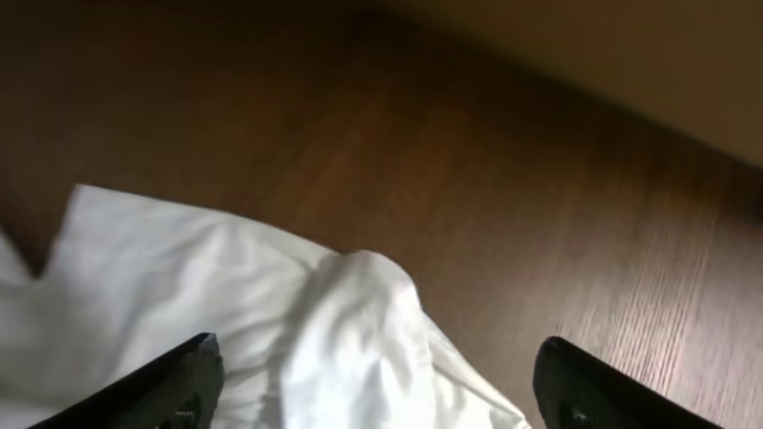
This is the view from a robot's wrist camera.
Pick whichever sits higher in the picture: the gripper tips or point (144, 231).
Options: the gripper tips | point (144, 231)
point (144, 231)
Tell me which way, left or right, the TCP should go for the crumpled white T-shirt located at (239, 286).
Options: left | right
left
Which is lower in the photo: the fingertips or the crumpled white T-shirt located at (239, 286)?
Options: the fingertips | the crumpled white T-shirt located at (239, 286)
the fingertips
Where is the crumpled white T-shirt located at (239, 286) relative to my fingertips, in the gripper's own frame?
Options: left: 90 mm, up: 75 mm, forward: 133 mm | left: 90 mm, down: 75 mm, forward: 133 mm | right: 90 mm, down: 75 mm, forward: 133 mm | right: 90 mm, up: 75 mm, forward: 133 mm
left: 90 mm, down: 75 mm, forward: 133 mm
